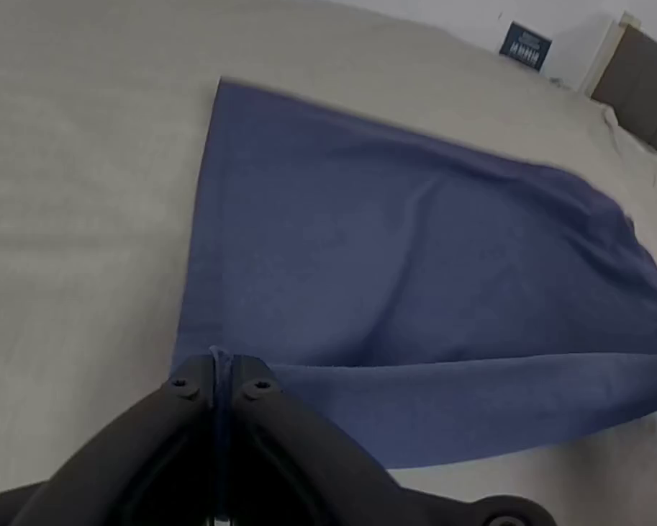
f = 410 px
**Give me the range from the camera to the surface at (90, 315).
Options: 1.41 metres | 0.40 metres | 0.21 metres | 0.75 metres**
0.21 metres

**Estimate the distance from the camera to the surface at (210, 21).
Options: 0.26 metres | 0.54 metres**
0.54 metres

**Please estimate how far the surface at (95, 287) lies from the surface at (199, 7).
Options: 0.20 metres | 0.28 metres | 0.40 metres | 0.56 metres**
0.56 metres

